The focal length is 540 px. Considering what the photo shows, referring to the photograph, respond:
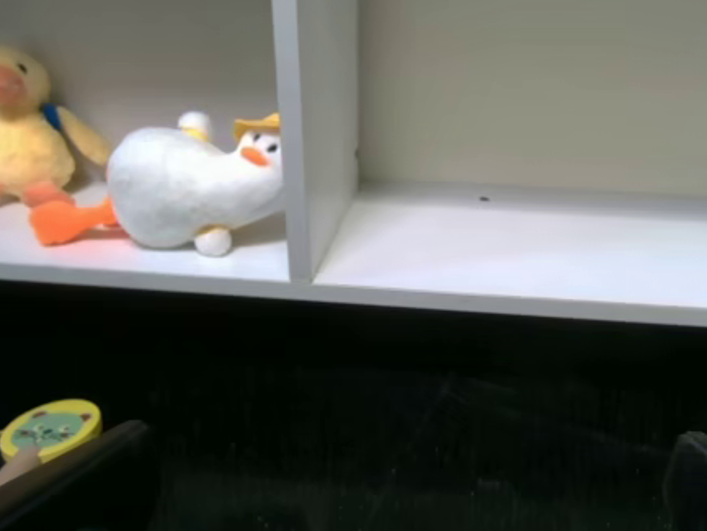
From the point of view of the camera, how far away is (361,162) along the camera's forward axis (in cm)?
45.2

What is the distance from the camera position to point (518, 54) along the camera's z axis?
0.391 meters

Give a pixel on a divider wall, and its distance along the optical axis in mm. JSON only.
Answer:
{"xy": [314, 121], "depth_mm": 303}

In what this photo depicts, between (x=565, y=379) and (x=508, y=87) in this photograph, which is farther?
(x=508, y=87)

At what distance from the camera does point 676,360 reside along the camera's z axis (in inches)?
14.37

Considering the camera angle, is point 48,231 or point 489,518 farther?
point 48,231

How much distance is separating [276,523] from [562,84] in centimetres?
35.5

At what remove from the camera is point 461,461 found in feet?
0.996

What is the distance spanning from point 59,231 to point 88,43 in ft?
0.528

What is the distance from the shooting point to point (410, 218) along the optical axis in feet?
1.295

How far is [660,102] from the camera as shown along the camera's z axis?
1.260ft

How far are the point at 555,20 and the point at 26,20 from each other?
0.394 m

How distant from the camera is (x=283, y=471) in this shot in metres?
0.306

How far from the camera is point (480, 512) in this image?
0.895ft

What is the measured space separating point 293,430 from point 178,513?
76mm

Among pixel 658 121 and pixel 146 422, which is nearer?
pixel 146 422

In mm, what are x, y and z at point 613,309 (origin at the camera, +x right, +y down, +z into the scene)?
(148, 25, 288)

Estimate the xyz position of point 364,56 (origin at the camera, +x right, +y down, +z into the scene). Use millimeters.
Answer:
(10, -161, 414)
